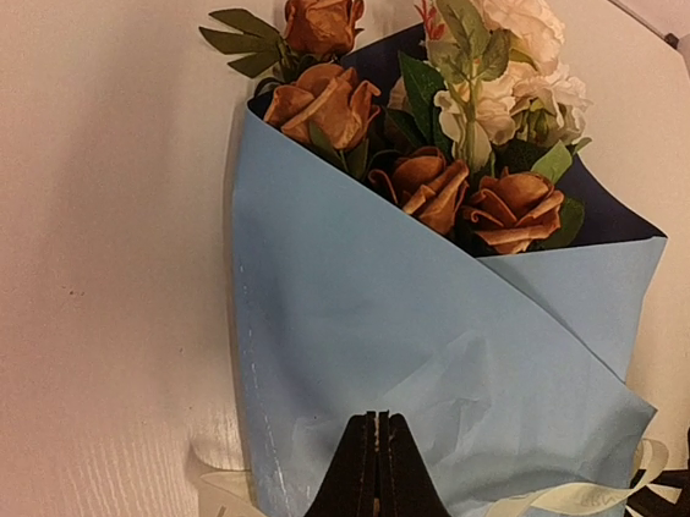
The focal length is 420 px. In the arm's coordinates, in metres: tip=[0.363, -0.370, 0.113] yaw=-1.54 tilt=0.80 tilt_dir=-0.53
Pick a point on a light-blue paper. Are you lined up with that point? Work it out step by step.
Light-blue paper: at (502, 353)
Going straight down, the gripper lands at: (292, 378)
Error right in the picture ≈ 0.087 m
Error up in the picture ≈ 0.007 m
Picture right, in the arm's axes = (cos(yaw), sin(yaw)) = (cos(-1.54), sin(-1.54)) = (0.031, -1.000)
Picture up, in the arm's axes = (-sin(yaw), cos(yaw)) = (1.000, 0.031)
Move = error right × picture right + error up × picture up = 0.087 × (0.031, -1.000) + 0.007 × (1.000, 0.031) = (0.010, -0.087) m
Target = tip + move = (0.363, -0.370) + (0.010, -0.087) = (0.373, -0.457) m
Length of the move = √(0.010² + (-0.087)²) = 0.088 m
Lined up (within 0.02 m)? 0.088 ≥ 0.02, so no
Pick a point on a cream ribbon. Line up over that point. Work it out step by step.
Cream ribbon: at (224, 490)
Going straight down, the gripper lands at: (292, 378)
Error right in the picture ≈ -0.027 m
Error up in the picture ≈ -0.064 m
Picture right, in the arm's axes = (cos(yaw), sin(yaw)) = (cos(-1.54), sin(-1.54)) = (0.031, -1.000)
Picture up, in the arm's axes = (-sin(yaw), cos(yaw)) = (1.000, 0.031)
Move = error right × picture right + error up × picture up = -0.027 × (0.031, -1.000) + (-0.064) × (1.000, 0.031) = (-0.065, 0.025) m
Target = tip + move = (0.363, -0.370) + (-0.065, 0.025) = (0.298, -0.345) m
Length of the move = √((-0.065)² + 0.025²) = 0.070 m
Lined up to begin with (within 0.02 m)? 0.070 ≥ 0.02, so no
